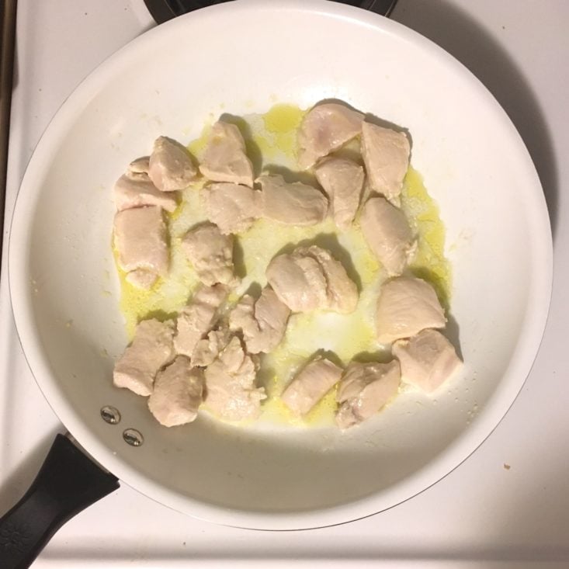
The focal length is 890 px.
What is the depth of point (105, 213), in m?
0.487
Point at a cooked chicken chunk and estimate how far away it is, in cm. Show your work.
Location: (312, 281)
Endpoints: (268, 265), (357, 297)
Size in pixels = √((357 - 268)² + (297 - 265)²) = 95 px
Actual size ≈ 5.0 cm
Distance = focal length · actual size / size in pixels = 890 · 5.0 / 95 = 46.8 cm
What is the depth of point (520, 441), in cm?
46.4
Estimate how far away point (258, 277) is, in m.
0.493
